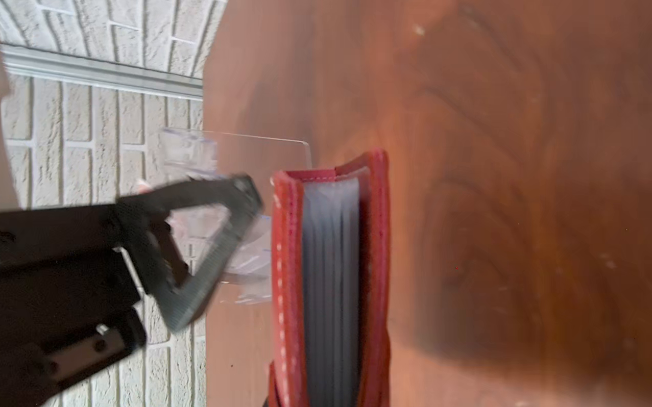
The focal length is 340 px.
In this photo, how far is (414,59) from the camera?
158 mm

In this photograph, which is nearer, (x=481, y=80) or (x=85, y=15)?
(x=481, y=80)

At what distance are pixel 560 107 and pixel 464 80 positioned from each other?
0.039 metres

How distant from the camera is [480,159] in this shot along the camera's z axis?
0.413ft

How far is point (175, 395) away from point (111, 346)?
0.689 metres

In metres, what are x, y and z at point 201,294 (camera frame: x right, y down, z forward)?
(-0.055, 0.038, 0.151)

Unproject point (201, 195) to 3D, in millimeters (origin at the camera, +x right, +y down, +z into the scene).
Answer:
(-53, -3, 146)

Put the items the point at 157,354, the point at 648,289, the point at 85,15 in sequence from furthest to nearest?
the point at 157,354
the point at 85,15
the point at 648,289

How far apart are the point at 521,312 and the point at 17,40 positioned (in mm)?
851

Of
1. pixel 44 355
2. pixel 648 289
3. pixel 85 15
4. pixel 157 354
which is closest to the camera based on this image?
pixel 648 289

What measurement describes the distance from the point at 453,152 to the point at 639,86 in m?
0.058

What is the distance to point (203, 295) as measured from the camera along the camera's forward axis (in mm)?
151

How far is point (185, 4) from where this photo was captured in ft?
1.755

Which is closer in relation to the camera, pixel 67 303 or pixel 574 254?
pixel 574 254

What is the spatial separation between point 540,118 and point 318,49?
0.569 ft

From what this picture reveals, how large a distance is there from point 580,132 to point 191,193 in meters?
0.139

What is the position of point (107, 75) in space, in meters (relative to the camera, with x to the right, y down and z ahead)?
(-0.442, -0.241, 0.700)

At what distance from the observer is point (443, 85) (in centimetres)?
14.2

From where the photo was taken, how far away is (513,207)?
0.114 m

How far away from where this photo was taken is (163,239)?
16.4 centimetres

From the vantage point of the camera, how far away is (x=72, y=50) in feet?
2.149

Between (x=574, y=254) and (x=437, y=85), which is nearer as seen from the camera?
(x=574, y=254)

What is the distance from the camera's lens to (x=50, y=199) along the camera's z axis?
64.8cm
